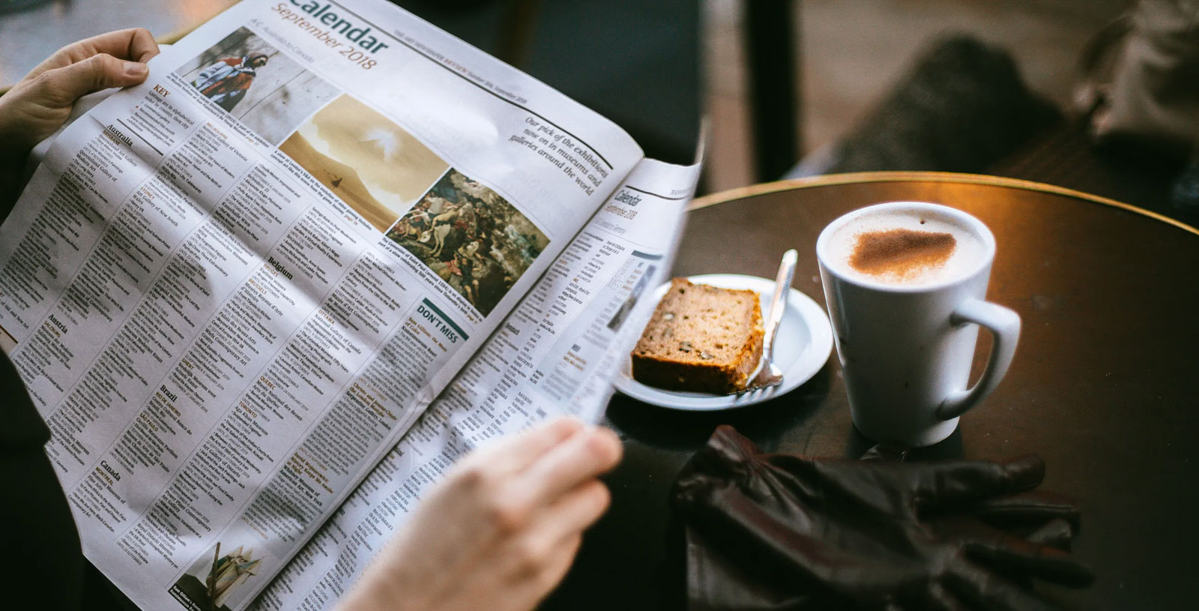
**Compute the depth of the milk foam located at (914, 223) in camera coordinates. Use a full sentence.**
The image puts the milk foam located at (914, 223) at a depth of 63.4 cm.

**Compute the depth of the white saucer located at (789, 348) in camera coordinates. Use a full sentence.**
The image puts the white saucer located at (789, 348) at a depth of 70.4 cm.

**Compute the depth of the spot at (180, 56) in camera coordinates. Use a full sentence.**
The image puts the spot at (180, 56) at a depth of 69.9 cm.

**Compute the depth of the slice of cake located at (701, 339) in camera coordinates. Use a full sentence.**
The image puts the slice of cake located at (701, 339) at a depth of 69.0 cm.

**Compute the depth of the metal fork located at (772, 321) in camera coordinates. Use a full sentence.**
The image puts the metal fork located at (772, 321) at a depth of 70.3 cm.

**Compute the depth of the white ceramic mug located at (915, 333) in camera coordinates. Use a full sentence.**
The image puts the white ceramic mug located at (915, 333) at a depth of 58.3 cm.

